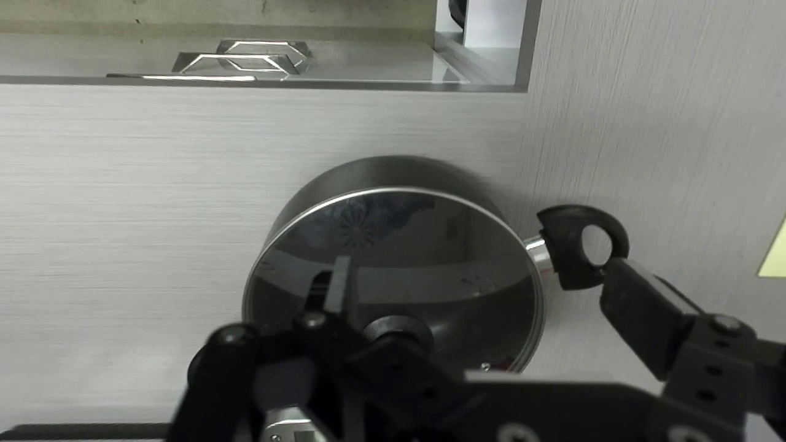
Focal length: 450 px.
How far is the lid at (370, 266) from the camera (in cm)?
35.4
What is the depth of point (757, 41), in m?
0.38
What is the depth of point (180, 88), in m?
0.39
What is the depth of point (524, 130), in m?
0.41
